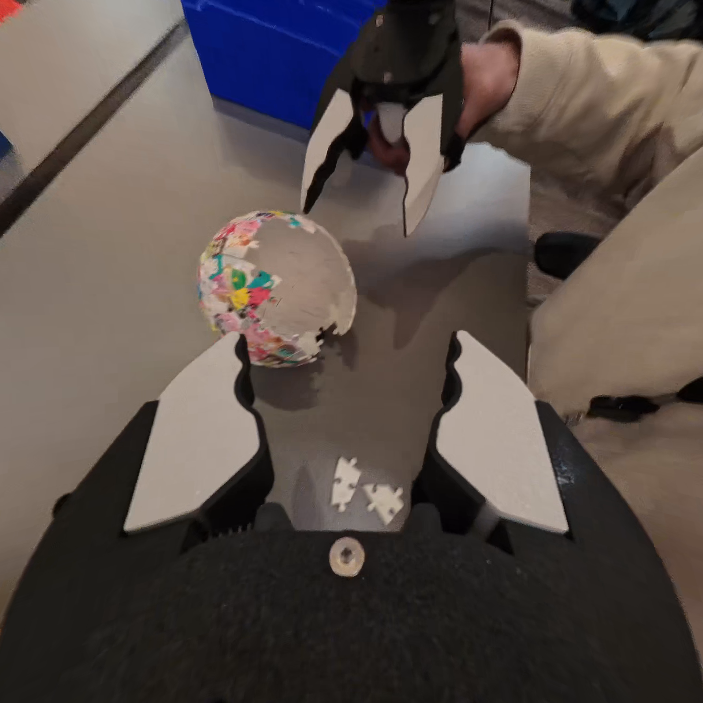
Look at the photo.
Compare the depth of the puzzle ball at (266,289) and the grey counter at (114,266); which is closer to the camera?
The puzzle ball.

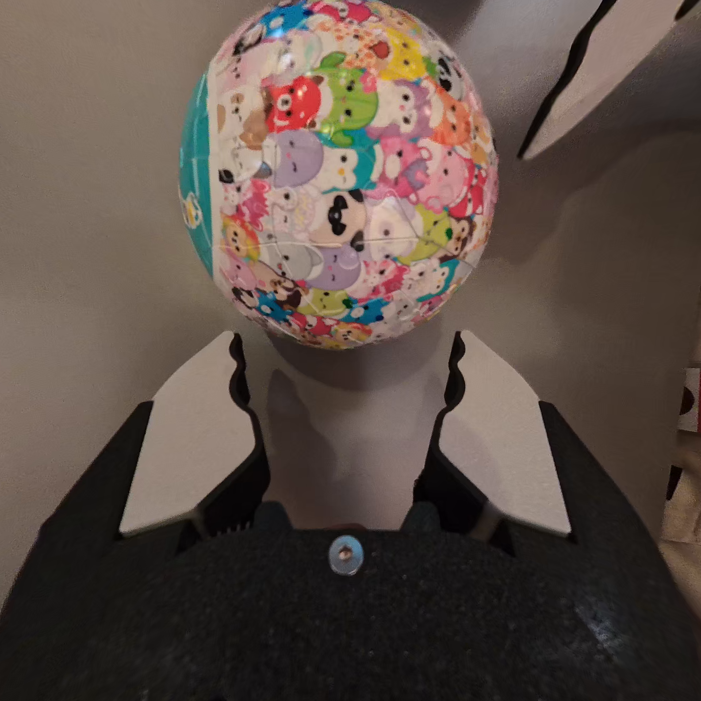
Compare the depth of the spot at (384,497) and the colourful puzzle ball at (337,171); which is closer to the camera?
The colourful puzzle ball at (337,171).

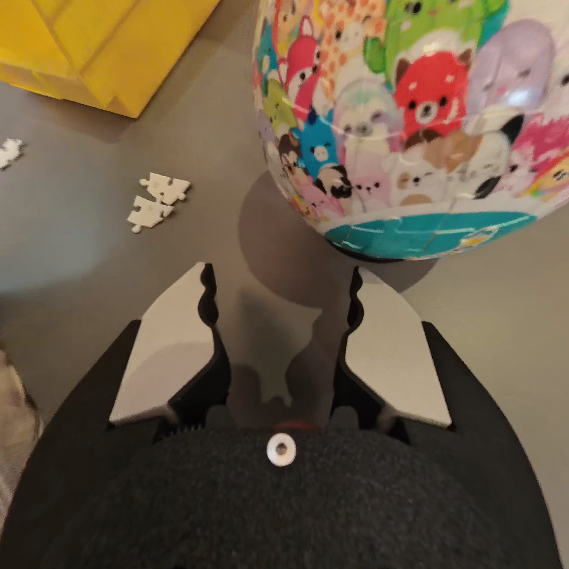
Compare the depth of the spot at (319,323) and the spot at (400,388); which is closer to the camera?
The spot at (400,388).

